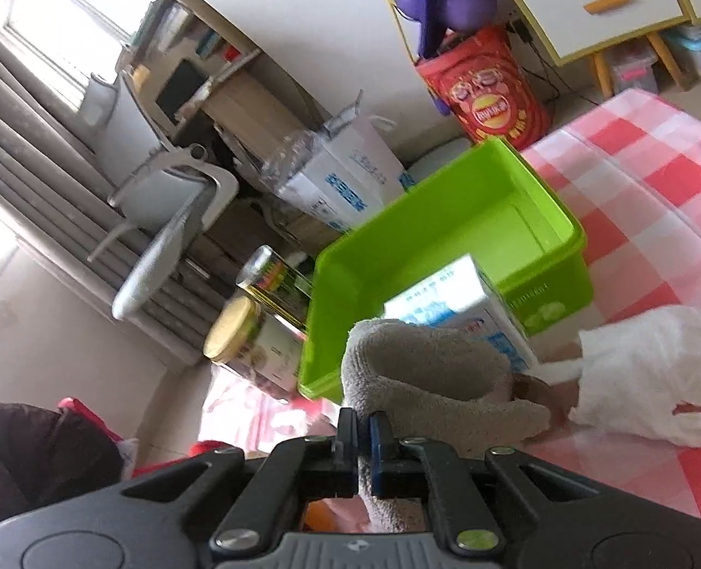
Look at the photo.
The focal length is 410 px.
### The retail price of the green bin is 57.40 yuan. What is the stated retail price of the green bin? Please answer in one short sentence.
The stated retail price of the green bin is 57.40 yuan.

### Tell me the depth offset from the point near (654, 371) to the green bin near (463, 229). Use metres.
0.26 meters

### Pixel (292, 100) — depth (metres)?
1.42 meters

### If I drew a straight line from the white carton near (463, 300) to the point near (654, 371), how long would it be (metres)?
0.11 meters

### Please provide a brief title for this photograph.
Gripper Holding Cloth Above Table

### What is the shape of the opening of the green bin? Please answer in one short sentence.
The opening of the green bin is rectangular with rounded corners.

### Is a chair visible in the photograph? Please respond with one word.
Yes

